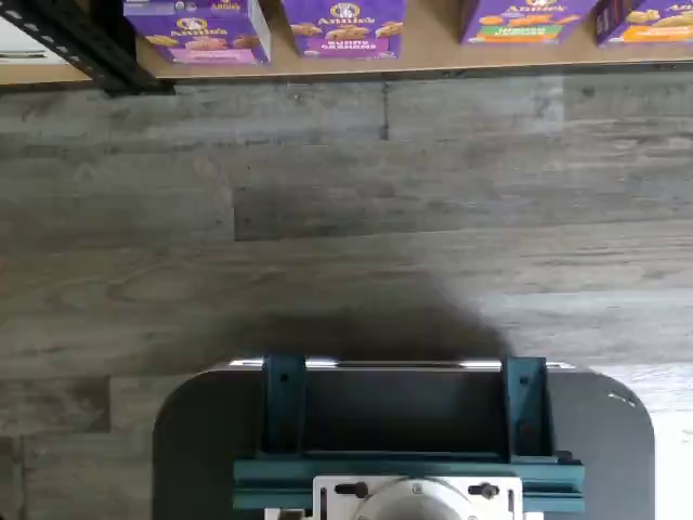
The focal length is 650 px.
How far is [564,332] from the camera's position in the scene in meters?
0.983

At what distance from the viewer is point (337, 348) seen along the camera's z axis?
0.987m

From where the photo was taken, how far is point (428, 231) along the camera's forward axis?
38.80 inches

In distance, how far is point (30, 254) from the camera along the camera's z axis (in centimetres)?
100.4

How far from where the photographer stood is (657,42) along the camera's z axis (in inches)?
35.36

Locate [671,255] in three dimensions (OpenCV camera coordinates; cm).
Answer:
(47.1, -2.5, 98.0)

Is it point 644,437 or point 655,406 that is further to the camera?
point 655,406

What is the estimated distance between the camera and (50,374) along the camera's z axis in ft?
3.275

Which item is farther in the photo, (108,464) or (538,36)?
(108,464)

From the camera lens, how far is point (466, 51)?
0.920 m

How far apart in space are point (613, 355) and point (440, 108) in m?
0.452

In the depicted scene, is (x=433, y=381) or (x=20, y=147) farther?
(x=20, y=147)

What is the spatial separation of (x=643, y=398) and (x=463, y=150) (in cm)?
45.7

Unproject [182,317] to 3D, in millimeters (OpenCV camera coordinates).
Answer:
(-264, 70, 997)

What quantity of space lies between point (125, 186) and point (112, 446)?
1.293ft

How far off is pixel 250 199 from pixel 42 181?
32.0 centimetres

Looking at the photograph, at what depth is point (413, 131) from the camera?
38.94 inches
